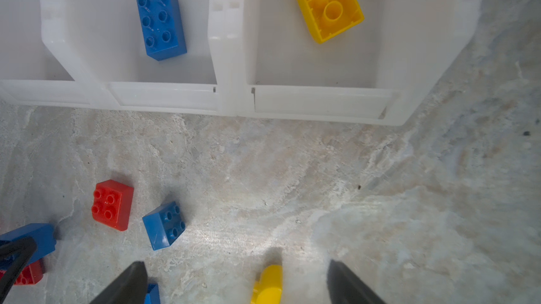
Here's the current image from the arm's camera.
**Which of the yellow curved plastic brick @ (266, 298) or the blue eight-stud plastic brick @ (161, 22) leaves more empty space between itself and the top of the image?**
the yellow curved plastic brick

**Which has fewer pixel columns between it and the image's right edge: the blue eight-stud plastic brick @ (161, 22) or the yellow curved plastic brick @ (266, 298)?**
the yellow curved plastic brick

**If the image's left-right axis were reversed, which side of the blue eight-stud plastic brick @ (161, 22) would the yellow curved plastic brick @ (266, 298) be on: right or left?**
left

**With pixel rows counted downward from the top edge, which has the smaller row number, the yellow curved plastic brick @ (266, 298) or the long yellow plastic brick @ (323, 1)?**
the long yellow plastic brick

